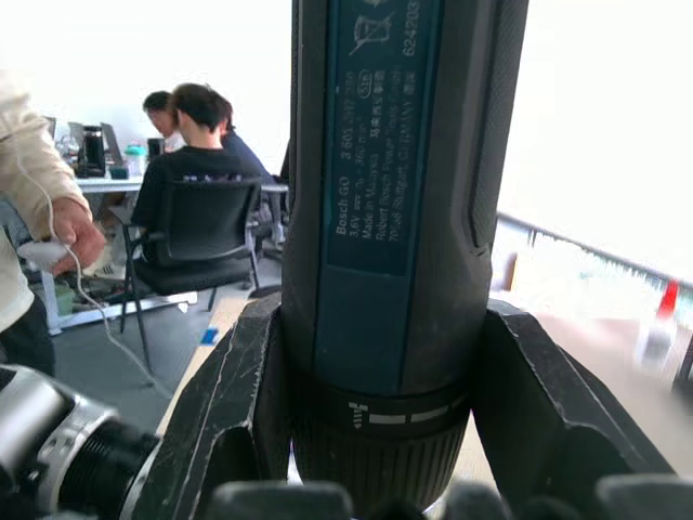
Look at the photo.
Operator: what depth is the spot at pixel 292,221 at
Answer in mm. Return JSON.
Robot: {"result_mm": 70}
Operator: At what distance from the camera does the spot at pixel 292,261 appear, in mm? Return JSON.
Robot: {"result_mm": 72}
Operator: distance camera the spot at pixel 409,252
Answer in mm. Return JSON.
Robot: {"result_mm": 63}
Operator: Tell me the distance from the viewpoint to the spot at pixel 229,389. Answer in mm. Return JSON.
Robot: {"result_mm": 62}
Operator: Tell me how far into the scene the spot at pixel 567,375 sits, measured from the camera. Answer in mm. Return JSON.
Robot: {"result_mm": 63}
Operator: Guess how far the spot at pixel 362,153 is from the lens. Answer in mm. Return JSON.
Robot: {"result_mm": 62}
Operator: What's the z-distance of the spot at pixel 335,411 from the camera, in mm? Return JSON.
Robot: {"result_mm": 76}
